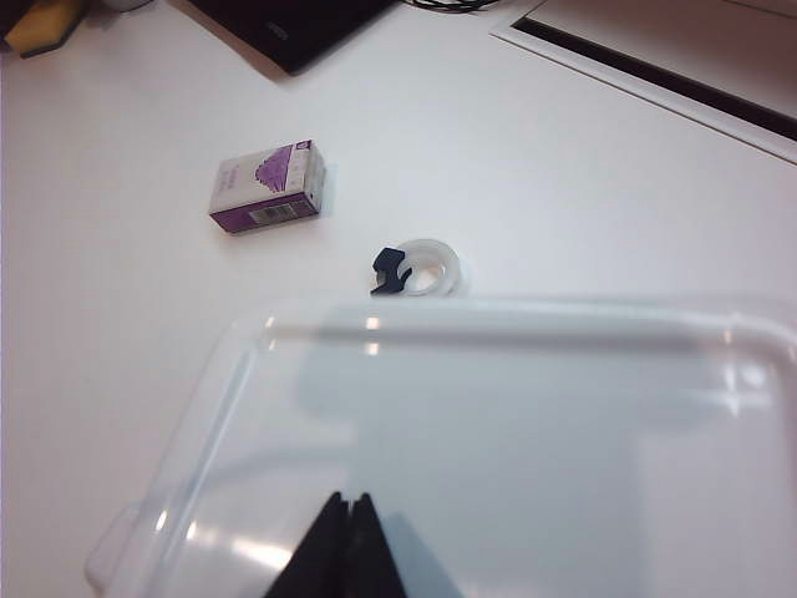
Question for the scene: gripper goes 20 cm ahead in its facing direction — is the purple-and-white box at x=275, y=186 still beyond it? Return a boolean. True
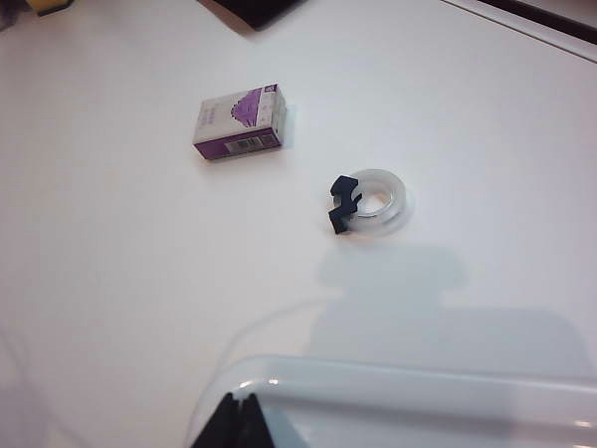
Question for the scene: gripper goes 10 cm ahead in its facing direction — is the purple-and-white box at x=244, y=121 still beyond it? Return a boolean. True
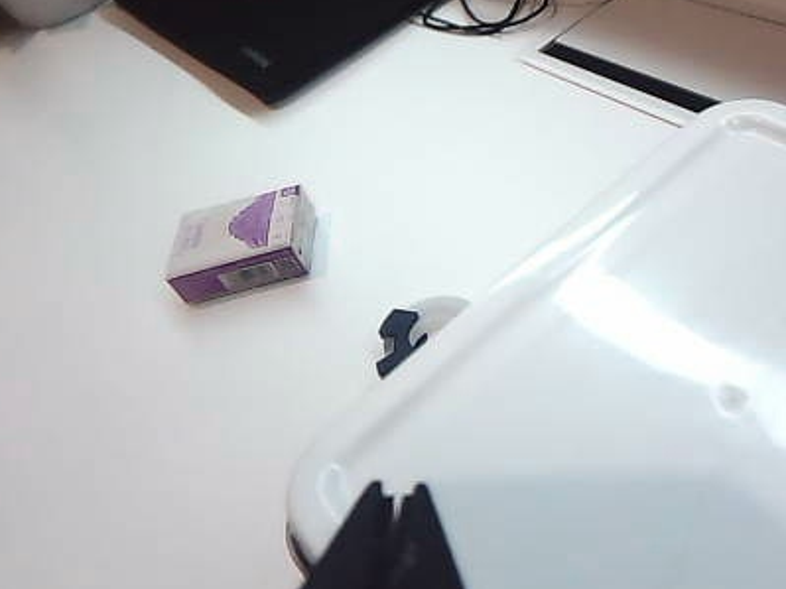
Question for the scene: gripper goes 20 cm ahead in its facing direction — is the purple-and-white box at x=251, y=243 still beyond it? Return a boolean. True
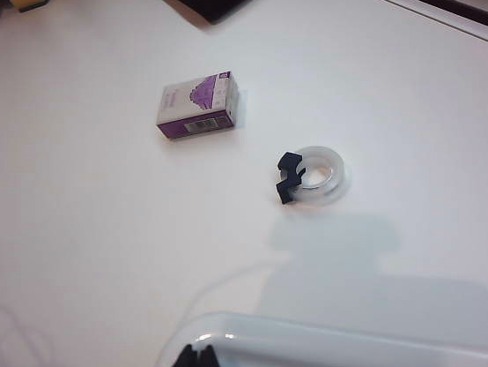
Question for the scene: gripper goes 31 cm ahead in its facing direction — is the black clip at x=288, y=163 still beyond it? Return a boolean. False
